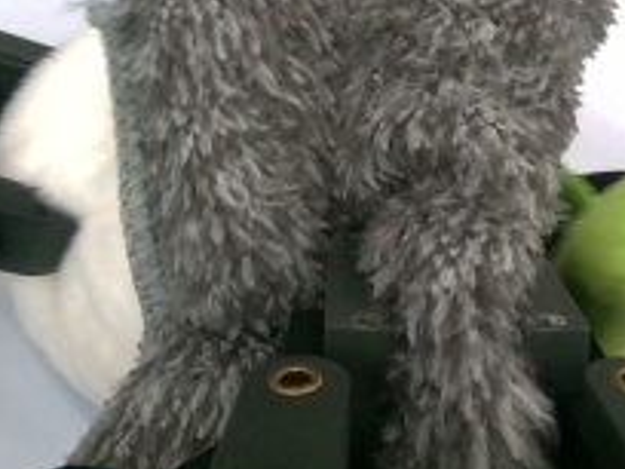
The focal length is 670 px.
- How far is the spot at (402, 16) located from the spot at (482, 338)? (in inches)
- Straight line: 2 inches.
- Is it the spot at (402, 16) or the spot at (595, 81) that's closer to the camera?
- Looks like the spot at (402, 16).
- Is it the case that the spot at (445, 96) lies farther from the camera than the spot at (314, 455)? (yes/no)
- Yes
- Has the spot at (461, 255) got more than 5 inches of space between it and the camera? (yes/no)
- No
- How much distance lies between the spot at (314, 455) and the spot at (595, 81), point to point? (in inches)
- Estimated: 9 inches.
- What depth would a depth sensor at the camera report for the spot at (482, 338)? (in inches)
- About 3 inches from the camera.
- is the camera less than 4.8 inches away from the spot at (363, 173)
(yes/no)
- Yes
